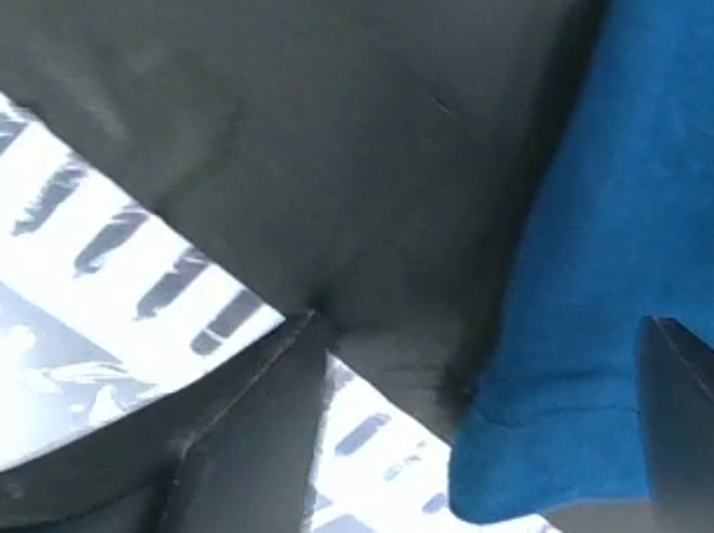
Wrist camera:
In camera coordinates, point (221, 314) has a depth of 6.1 inches.
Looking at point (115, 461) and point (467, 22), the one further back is point (467, 22).
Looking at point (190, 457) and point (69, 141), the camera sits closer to point (190, 457).
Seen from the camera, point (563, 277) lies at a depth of 5.9 inches.
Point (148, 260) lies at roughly 5.9 inches from the camera.
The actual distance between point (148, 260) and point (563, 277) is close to 2.6 inches.
